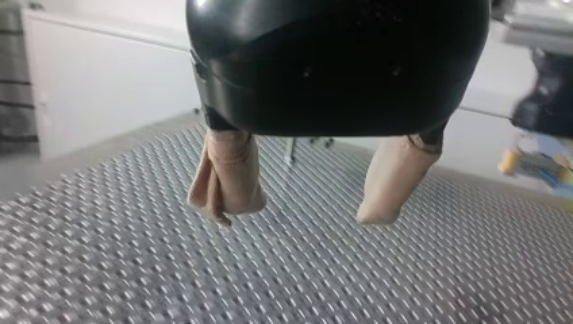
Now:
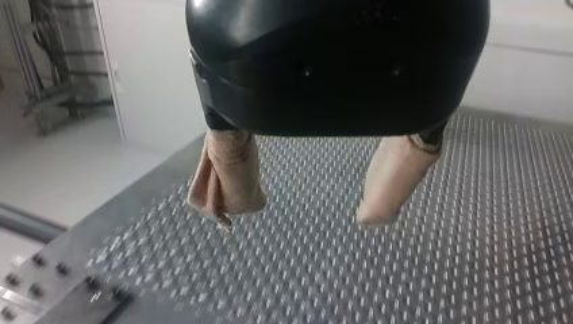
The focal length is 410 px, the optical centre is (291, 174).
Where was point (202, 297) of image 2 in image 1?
out of view
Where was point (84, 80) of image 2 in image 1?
[15, 111]
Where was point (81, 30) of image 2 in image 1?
[18, 59]
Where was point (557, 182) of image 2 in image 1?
[479, 242]
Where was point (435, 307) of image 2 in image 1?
out of view
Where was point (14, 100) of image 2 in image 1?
out of view
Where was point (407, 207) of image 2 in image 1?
[288, 257]
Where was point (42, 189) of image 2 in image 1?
out of view
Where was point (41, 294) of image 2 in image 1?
out of view
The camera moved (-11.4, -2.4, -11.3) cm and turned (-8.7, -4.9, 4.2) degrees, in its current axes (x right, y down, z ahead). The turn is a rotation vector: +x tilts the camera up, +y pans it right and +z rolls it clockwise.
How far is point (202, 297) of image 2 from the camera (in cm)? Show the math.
In image 1: out of view, so can't triangulate
Estimated depth ≈ 39.0 cm
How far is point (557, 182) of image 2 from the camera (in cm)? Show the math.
In image 1: (479, 242)
Lens distortion: small
With the camera's turn undone = (479, 242) rotated by (8.7, 4.9, -4.2) degrees = (523, 165)
Disparity in x = 523 - 557 = -34 px
Pixels from centre = 523 - 291 = 232 px
Depth = (focal length · move right - pixels from centre · move ahead) / disparity = (410 · (-11.4) - 232 · (-11.3)) / (-34) = (-4674 - (-2621.6)) / (-34) = -2052.4 / (-34) = 60.4 cm
